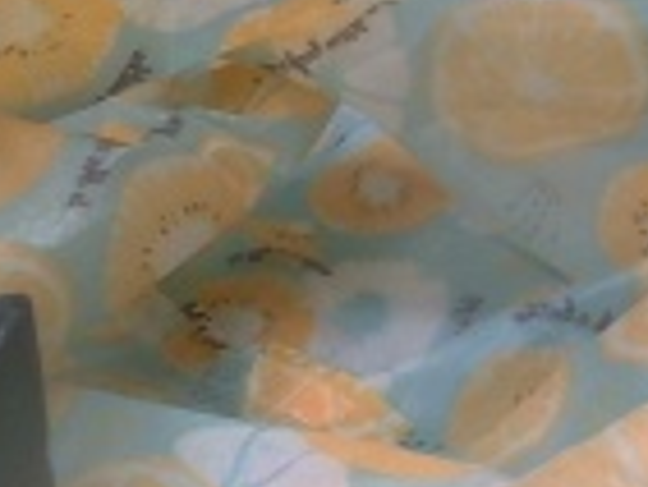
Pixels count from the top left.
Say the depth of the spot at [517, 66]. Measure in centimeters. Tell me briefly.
Around 23.6 centimetres.

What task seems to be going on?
Unclear; possibly handling crumpled fabric

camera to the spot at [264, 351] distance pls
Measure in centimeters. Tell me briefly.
That's 26.0 centimetres.

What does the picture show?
A blurry close-up of crumpled, pale blue-green material printed with orange and white fruit slices and dark lettering, with a dark object at the left edge.

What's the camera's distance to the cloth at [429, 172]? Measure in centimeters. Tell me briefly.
It's 25.8 centimetres away.

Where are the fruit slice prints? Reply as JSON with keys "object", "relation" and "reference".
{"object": "fruit slice prints", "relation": "on", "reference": "crumpled blue-green material"}

